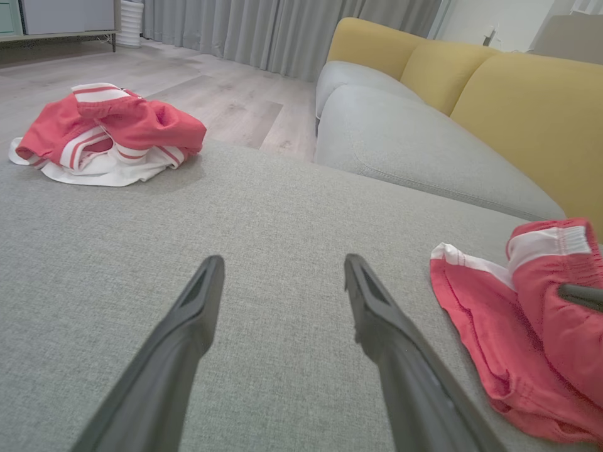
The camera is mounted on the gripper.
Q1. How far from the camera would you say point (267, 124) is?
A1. 1848 mm

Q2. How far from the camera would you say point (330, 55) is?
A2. 2693 mm

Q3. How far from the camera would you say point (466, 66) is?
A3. 1584 mm

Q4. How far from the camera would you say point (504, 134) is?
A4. 1132 mm

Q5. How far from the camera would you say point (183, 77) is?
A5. 2298 mm

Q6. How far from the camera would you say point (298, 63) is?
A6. 3476 mm

